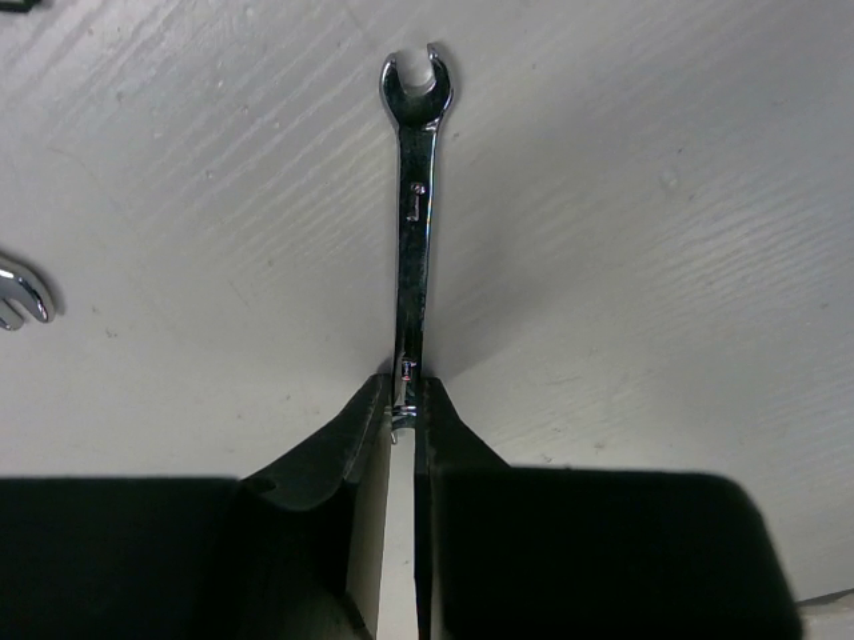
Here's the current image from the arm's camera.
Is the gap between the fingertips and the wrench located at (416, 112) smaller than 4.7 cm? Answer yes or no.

no

